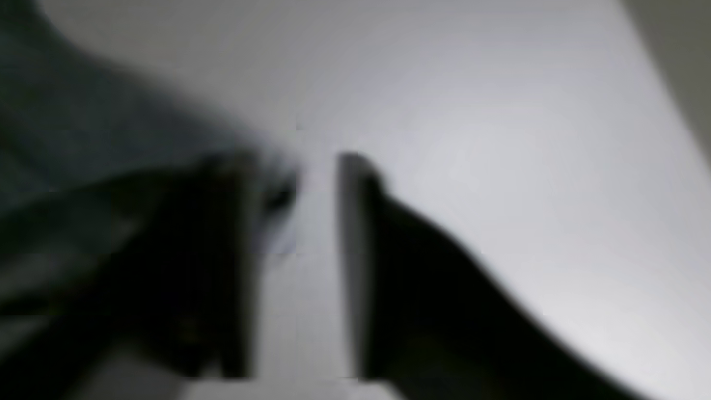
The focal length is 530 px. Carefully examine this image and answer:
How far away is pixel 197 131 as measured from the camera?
0.184m

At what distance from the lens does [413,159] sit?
0.771ft

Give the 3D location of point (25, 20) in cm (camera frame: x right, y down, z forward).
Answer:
(-10.4, -5.7, 15.9)

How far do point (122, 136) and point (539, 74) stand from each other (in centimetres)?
19.2

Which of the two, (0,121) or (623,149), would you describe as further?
(623,149)

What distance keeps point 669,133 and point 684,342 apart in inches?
4.46

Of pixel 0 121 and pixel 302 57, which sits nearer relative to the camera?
pixel 0 121

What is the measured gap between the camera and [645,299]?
29.2cm

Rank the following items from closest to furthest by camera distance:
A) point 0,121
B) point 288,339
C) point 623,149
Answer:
point 0,121 < point 288,339 < point 623,149

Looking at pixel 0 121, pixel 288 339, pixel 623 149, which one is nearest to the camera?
pixel 0 121

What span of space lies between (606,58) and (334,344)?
0.196m

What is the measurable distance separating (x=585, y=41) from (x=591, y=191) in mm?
73

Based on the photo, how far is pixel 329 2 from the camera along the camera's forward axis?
220 mm

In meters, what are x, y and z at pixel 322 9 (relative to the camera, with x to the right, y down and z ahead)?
(-0.014, -0.077, 0.219)

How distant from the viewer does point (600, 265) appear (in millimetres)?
279

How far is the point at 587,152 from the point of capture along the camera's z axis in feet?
0.907

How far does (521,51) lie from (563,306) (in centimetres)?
12.4

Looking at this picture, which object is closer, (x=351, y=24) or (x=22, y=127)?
(x=22, y=127)

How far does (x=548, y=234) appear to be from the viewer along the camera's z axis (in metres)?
0.265

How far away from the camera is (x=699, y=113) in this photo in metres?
0.309

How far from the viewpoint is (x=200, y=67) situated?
19.5 cm

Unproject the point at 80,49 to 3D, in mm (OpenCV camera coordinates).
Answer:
(-90, -50, 168)

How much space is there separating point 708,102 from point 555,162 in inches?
4.35
